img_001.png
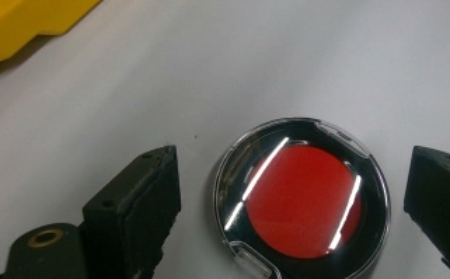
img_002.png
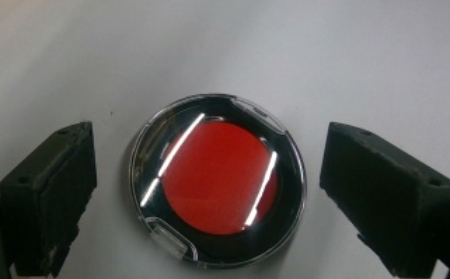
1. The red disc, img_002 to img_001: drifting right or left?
right
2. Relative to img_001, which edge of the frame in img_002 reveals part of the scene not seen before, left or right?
right
